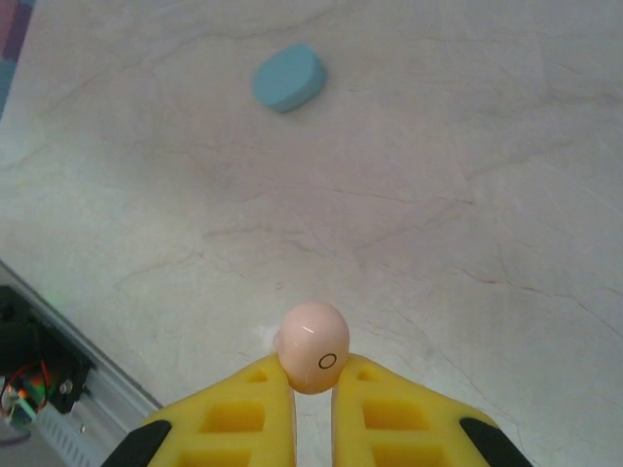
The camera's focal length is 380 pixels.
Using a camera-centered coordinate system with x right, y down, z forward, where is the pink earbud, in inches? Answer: 0.1, 1.0, 3.0
